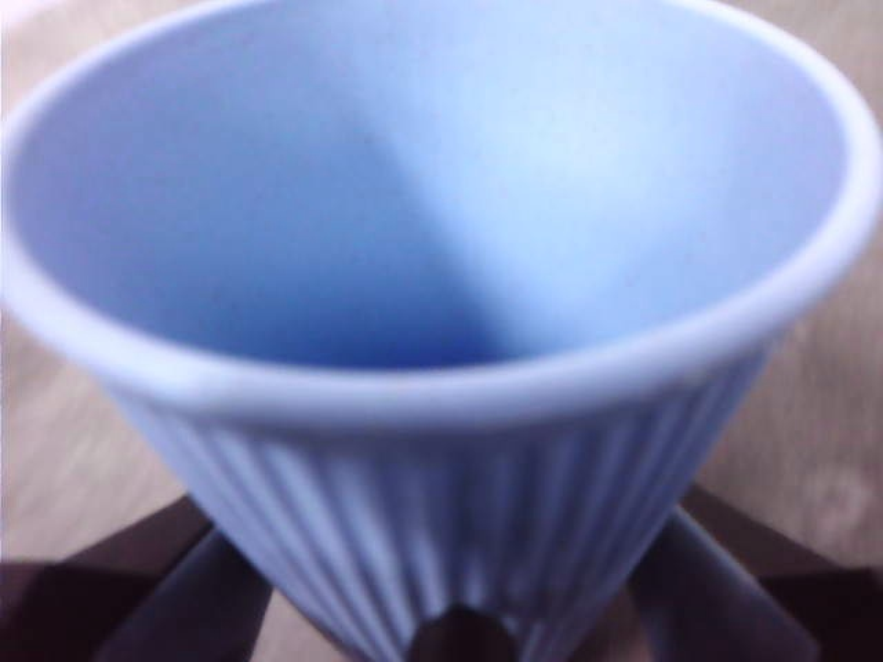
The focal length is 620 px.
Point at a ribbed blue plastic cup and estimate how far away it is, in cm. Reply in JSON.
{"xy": [433, 279], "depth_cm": 11.7}
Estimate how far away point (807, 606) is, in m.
0.085
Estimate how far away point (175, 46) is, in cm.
7.7
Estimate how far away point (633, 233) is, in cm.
9.1
